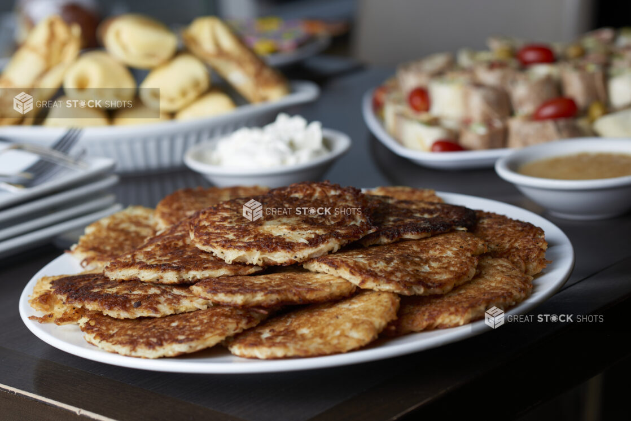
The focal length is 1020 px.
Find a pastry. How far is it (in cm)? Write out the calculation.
Location: (138, 40)
Edges: (99, 30), (175, 49)
Span in the image = sqrt((175 - 99)**2 + (49 - 30)**2) = 78 px
True span ~ 6.6 cm
Depth = focal length * true span / span in the image = 1020 * 6.6 / 78 = 86.3 cm
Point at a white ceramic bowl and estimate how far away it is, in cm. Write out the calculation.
Location: (268, 174)
Edges: (188, 166), (349, 147)
Span in the image = sqrt((349 - 188)**2 + (166 - 147)**2) = 162 px
True span ~ 12.7 cm
Depth = focal length * true span / span in the image = 1020 * 12.7 / 162 = 80.0 cm
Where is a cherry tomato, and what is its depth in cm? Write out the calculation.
Location: (556, 109)
Edges: (533, 114), (575, 105)
Span in the image = sqrt((575 - 533)**2 + (114 - 105)**2) = 43 px
True span ~ 3.8 cm
Depth = focal length * true span / span in the image = 1020 * 3.8 / 43 = 90.1 cm
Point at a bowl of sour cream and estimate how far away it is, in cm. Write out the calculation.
Location: (268, 154)
Edges: (187, 164), (349, 144)
Span in the image = sqrt((349 - 187)**2 + (164 - 144)**2) = 163 px
True span ~ 13.0 cm
Depth = focal length * true span / span in the image = 1020 * 13.0 / 163 = 81.3 cm
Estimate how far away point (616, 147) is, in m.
0.756
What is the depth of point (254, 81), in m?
0.913
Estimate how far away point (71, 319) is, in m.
0.573
